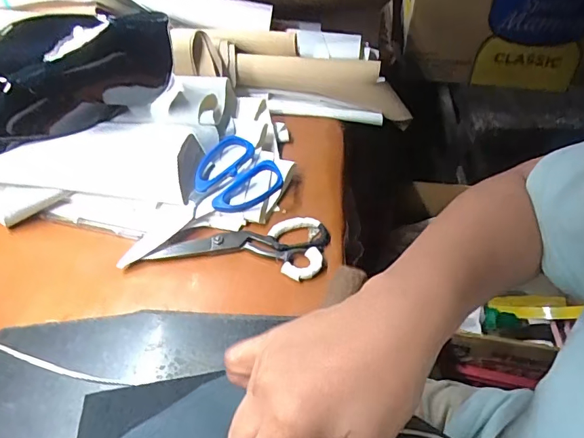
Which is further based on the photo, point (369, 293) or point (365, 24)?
point (365, 24)

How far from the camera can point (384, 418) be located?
22.2 centimetres

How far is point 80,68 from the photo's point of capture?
42.4cm

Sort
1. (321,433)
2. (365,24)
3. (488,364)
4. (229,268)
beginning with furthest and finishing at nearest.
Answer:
1. (365,24)
2. (488,364)
3. (229,268)
4. (321,433)

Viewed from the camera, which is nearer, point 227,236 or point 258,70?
point 227,236

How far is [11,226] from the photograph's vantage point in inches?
18.53

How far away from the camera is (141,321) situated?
14.95 inches

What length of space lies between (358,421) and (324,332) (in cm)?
4.8

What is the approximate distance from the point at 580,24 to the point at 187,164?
33.72 inches

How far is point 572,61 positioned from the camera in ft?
3.051

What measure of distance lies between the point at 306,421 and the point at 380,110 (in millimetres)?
458

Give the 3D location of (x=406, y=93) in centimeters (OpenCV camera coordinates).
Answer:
(24.8, -27.2, 99.3)

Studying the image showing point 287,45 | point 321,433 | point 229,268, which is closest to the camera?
point 321,433

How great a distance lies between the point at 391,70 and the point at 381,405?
0.757 metres

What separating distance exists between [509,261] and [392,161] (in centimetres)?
94.6

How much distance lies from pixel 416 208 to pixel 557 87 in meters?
0.447

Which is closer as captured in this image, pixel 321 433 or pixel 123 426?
pixel 321 433

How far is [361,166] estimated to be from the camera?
1.232 m

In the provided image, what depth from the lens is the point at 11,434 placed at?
0.322 m

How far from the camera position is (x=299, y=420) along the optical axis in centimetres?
21.3

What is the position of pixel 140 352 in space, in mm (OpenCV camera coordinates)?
(-120, 105, 362)

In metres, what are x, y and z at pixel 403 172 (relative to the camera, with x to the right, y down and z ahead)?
(0.312, -0.129, 1.276)

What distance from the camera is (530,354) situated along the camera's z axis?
2.241 feet
